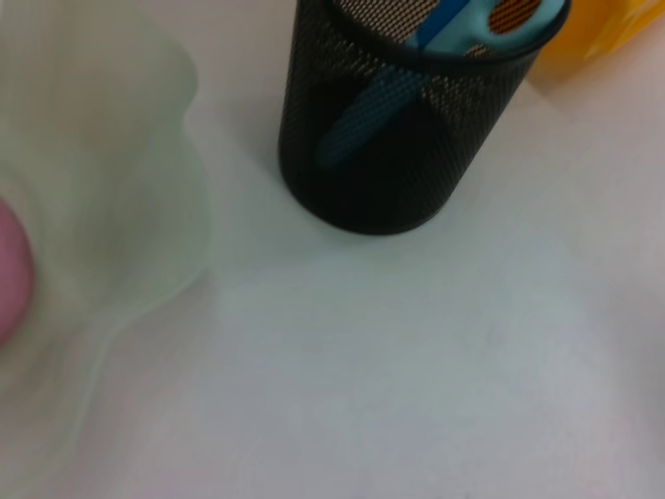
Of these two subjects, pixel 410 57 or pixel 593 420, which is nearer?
pixel 410 57

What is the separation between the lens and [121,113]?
0.268m

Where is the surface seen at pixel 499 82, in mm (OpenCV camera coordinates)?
(55, -53, 200)

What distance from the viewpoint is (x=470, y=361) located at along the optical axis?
9.82 inches

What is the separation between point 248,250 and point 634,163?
0.192 meters

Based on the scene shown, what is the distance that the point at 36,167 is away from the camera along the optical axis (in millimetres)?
254

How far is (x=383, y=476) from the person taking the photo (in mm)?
225

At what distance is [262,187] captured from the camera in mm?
270

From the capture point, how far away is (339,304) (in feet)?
0.825

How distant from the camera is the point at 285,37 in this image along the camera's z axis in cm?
30.9

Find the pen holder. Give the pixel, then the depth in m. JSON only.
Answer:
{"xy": [384, 147], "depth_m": 0.225}

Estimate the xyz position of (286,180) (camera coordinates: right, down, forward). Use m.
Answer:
(-0.017, -0.031, 0.270)

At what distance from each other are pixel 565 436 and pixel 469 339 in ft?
0.163

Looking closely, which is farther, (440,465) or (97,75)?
(97,75)

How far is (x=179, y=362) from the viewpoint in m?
0.232

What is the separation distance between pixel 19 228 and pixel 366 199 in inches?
5.18

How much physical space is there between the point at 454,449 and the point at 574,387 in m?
0.057

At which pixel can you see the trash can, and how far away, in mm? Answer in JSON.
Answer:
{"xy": [617, 31], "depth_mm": 273}

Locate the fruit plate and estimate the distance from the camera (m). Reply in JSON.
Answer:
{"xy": [144, 208], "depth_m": 0.254}

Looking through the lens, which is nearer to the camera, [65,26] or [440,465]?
[440,465]
